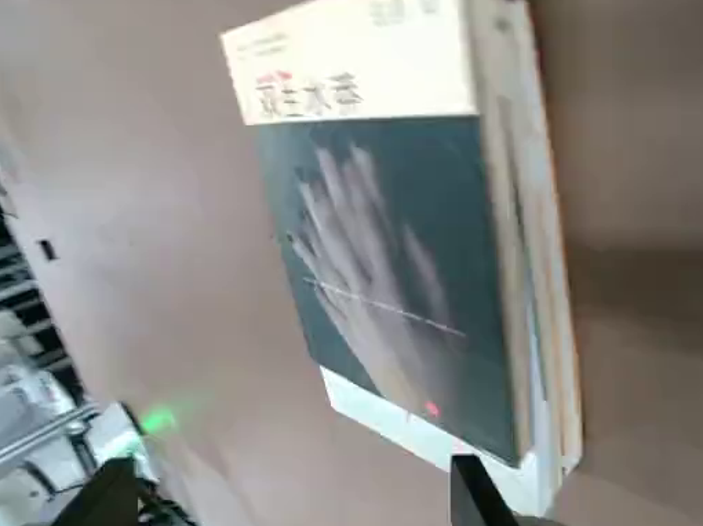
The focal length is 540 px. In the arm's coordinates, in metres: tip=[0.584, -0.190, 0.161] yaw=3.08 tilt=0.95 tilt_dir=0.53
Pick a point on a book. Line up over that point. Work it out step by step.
Book: at (390, 102)
Spot straight below the gripper: (504, 310)
Gap right in the image ≈ -0.060 m
Gap up in the image ≈ 0.071 m
Image right, in the arm's axes = (cos(yaw), sin(yaw)) = (cos(3.08), sin(3.08)) = (-0.998, 0.062)
Image up, in the arm's axes = (-sin(yaw), cos(yaw)) = (-0.062, -0.998)
Move = gap right × image right + gap up × image up = -0.060 × (-0.998, 0.062) + 0.071 × (-0.062, -0.998) = (0.055, -0.075) m
New position = tip + move = (0.584, -0.190) + (0.055, -0.075) = (0.639, -0.265) m
Length of the move = √(0.055² + (-0.075)²) = 0.093 m
Lined up before moving (within 0.02 m)? 0.093 ≥ 0.02, so no
